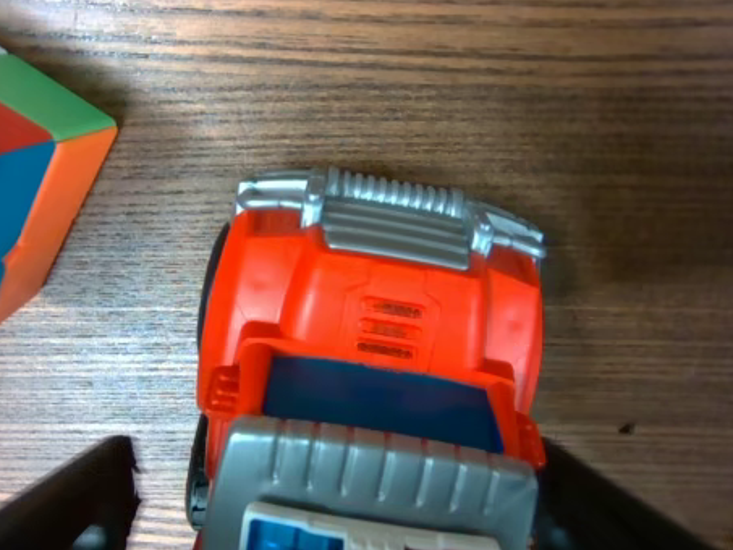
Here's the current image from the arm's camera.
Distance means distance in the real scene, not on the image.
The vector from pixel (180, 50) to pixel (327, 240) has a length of 55 mm.
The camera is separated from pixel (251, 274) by 79 mm.
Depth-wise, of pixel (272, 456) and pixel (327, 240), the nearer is pixel (272, 456).
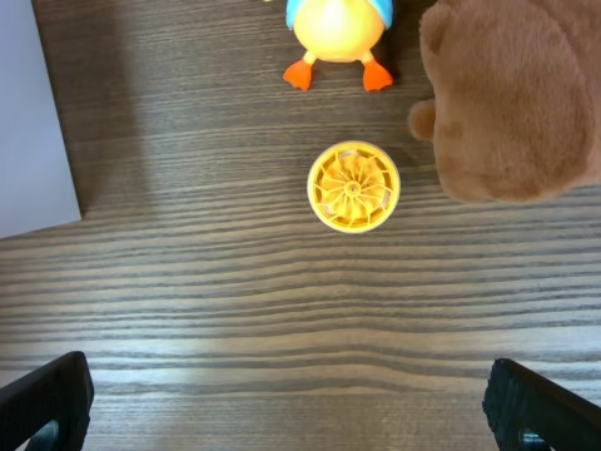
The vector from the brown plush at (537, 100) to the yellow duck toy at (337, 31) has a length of 97 mm.
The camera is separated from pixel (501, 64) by 164 mm.
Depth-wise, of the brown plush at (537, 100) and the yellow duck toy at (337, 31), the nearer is the brown plush.
